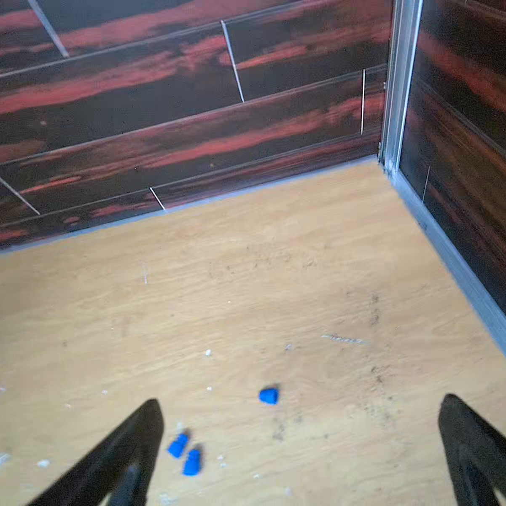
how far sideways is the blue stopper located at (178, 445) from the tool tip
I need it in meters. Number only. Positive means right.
-0.130

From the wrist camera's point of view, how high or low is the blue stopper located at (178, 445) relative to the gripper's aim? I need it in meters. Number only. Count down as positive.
0.230

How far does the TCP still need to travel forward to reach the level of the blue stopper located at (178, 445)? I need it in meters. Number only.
0.126

